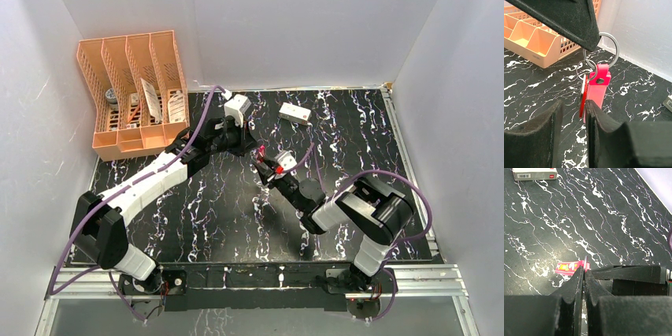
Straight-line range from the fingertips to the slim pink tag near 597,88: 3.2 cm.
